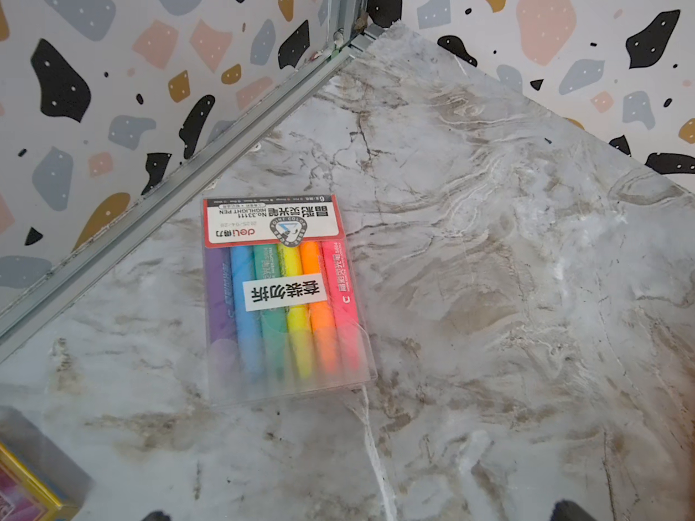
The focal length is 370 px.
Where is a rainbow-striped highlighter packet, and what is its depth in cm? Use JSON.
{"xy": [288, 337], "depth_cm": 22.2}
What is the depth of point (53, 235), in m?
0.264
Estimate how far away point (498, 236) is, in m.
0.301
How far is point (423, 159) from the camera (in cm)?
32.5
